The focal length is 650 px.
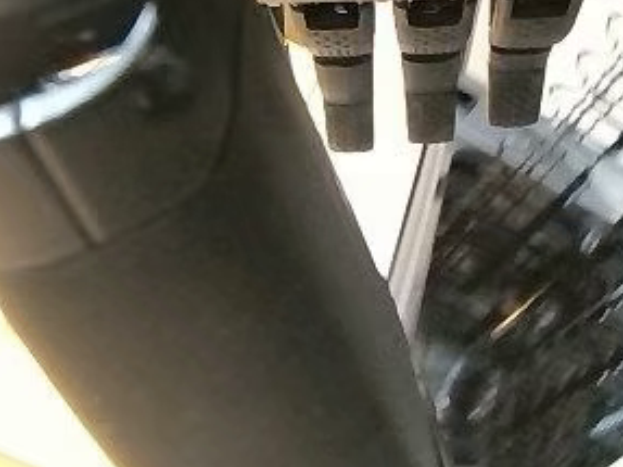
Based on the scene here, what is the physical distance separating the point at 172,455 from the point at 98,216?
26mm

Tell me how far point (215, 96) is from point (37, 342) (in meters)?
0.028

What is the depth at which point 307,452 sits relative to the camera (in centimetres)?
6.7

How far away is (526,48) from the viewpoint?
0.140 meters

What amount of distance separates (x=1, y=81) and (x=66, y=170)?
0.40 inches

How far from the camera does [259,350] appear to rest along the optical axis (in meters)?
0.061

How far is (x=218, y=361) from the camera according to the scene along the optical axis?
2.36 inches

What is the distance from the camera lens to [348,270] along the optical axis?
2.55 inches

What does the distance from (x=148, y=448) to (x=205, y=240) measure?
0.024m

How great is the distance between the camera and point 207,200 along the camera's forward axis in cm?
5.4

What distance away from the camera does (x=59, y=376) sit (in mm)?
63

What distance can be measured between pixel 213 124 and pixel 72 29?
0.013m

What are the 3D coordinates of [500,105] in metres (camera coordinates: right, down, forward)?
(0.049, -0.033, 0.167)

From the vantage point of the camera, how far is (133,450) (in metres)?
0.066

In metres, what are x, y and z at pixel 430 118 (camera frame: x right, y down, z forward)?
(0.033, -0.031, 0.177)

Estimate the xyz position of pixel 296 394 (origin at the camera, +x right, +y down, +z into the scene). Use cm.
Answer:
(-0.1, 1.6, 6.4)

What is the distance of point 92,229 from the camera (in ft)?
0.175

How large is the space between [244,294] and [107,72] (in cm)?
2.1
